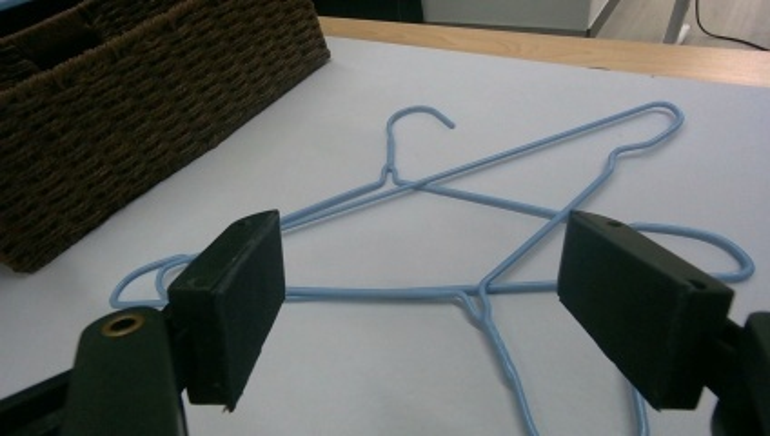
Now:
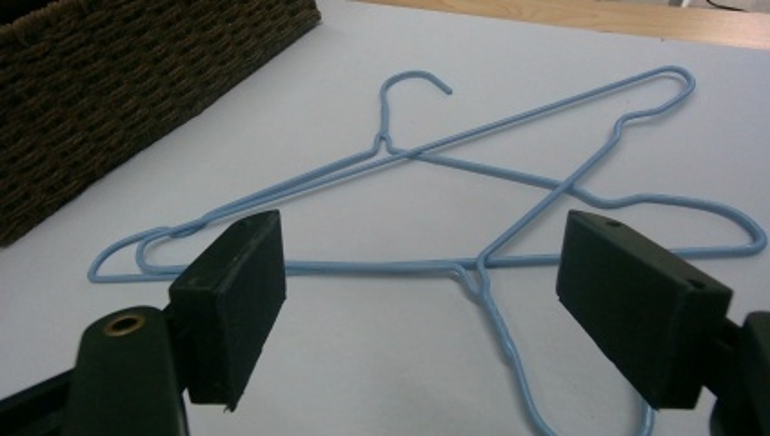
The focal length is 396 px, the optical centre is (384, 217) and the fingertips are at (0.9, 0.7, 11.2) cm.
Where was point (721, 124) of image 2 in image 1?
[709, 156]
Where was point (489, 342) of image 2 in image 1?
[491, 365]
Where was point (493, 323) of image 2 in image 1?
[494, 347]
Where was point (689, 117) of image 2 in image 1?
[679, 149]
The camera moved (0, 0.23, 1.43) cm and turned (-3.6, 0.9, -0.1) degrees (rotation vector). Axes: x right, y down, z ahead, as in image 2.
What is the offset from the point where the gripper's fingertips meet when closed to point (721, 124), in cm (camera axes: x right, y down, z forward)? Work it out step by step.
Same point in image 1: (709, 156)
Lens distortion: small
With the camera's turn undone = (709, 156) rotated by (3.6, -0.9, 0.1) degrees = (703, 132)
Parallax in x = 703 - 721 = -18 px
Pixels from centre = 703 - 384 = 319 px
Depth = (focal length * move right - pixels from centre * move ahead) / parallax = (396 * 0 - 319 * 1.43) / (-18) = (0 - 456.17) / (-18) = -456.17 / (-18) = 25.3 cm
Right of the camera ≈ 21.8 cm
Down from the camera ≈ -6.0 cm
Offset = (right, down, depth) - fingertips = (21.8, -6.0, 25.3) - (0.9, 0.7, 11.2) = (20.9, -6.7, 14.1) cm
If I closed now, would that point be between the fingertips? no
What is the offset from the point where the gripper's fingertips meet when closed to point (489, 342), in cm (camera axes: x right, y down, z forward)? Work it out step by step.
Same point in image 1: (491, 365)
Lens distortion: small
With the camera's turn undone = (491, 365) rotated by (3.6, -0.9, 0.1) degrees = (482, 337)
Parallax in x = 482 - 489 = -7 px, too small to triangulate
Depth ≈ 18.9 cm
Right of the camera = (x - centre x) * depth / focal length = (489 - 384) * 18.9 / 396 = 5.0 cm
Down from the camera = (y - centre y) * depth / focal length = (342 - 217) * 18.9 / 396 = 6.0 cm
Offset = (right, down, depth) - fingertips = (5.0, 6.0, 18.9) - (0.9, 0.7, 11.2) = (4.1, 5.3, 7.7) cm
If I closed now, would that point be between the fingertips? no
